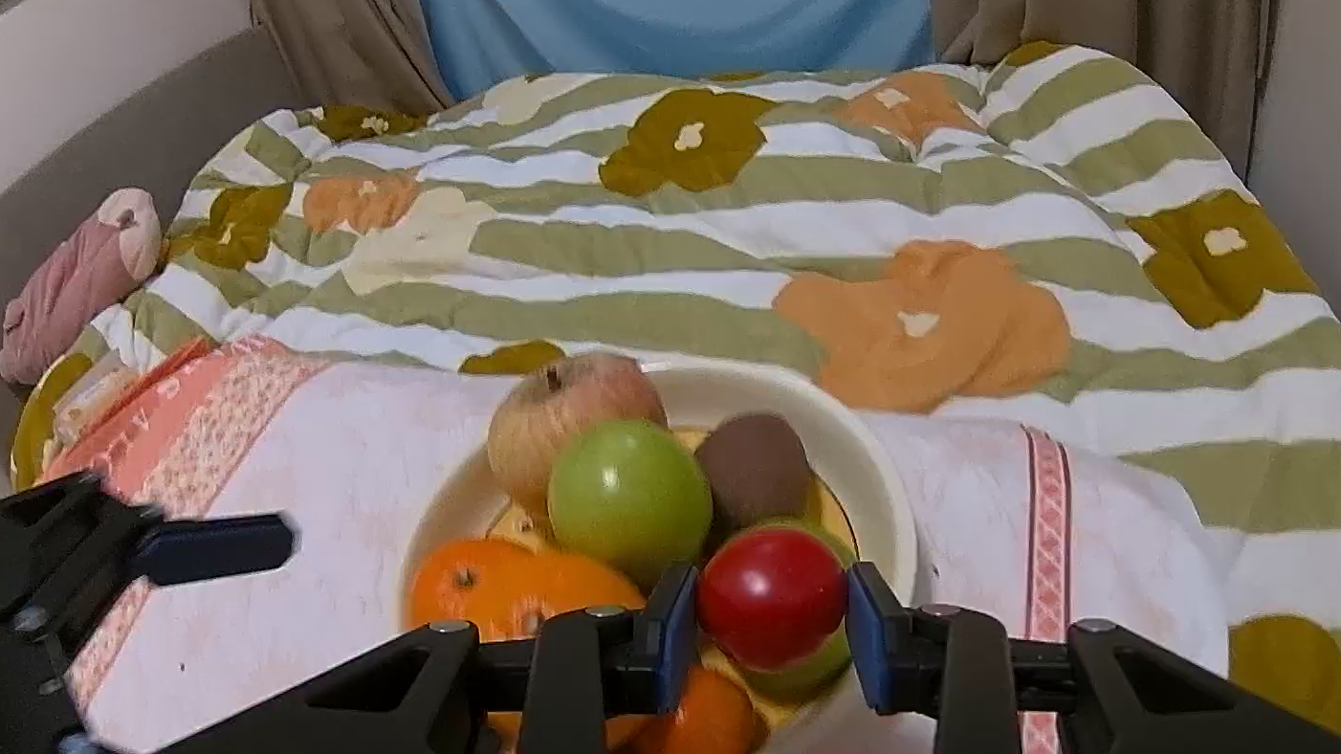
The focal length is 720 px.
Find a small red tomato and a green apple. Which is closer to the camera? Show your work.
Small red tomato: at (774, 587), depth ≈ 13.0 cm
Green apple: at (630, 500), depth ≈ 21.2 cm
Depths: 13.0 < 21.2
Closer to the camera: small red tomato
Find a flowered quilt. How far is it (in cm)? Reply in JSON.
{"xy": [1029, 242], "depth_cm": 67.1}
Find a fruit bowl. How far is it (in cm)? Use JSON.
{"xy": [699, 388], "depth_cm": 31.4}
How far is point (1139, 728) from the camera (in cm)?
6.2
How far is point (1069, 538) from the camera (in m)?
0.258
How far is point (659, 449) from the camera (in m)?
0.222
